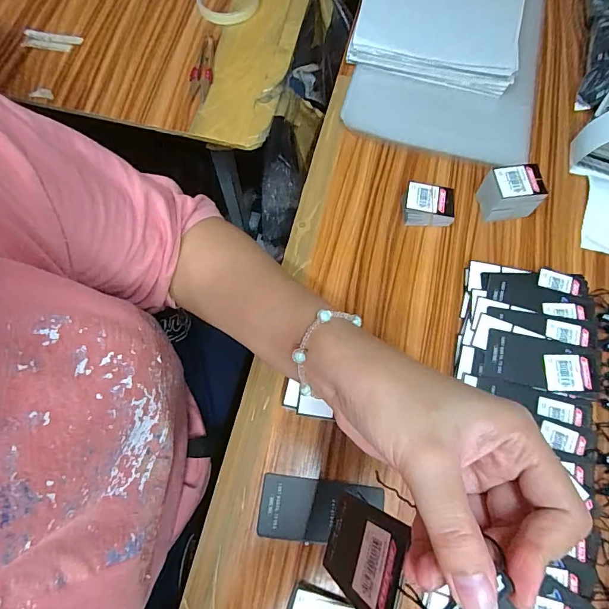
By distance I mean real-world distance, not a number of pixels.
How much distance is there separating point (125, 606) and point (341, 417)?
0.585ft

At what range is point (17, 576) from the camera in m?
0.19

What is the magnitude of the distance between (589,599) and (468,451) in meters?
0.29

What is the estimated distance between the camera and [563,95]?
1.728 ft

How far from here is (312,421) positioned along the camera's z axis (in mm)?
388

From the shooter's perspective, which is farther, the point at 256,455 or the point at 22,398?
the point at 256,455

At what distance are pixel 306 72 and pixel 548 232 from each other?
1.759 feet

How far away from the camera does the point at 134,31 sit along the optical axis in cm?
54.2

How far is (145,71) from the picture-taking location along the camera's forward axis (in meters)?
0.52

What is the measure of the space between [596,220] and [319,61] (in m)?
0.55

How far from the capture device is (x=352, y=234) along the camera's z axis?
45.7cm

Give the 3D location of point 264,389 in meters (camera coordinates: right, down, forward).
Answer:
(-0.038, 0.083, 0.392)

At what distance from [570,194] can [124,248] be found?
0.50 m

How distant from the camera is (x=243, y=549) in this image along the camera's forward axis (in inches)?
13.73

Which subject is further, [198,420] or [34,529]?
[198,420]

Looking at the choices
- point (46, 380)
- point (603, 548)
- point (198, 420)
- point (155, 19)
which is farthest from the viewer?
point (155, 19)

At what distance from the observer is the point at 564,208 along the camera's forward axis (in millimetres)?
477

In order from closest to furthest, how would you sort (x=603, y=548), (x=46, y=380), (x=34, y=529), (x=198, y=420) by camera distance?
(x=34, y=529), (x=46, y=380), (x=603, y=548), (x=198, y=420)

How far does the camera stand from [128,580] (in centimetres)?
24.2

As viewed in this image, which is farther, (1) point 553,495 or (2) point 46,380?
(2) point 46,380

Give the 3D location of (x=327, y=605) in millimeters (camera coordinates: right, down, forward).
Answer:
(19, 247, 330)

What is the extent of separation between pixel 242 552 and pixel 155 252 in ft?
0.86

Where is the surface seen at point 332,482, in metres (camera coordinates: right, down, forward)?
(0.025, 0.162, 0.368)
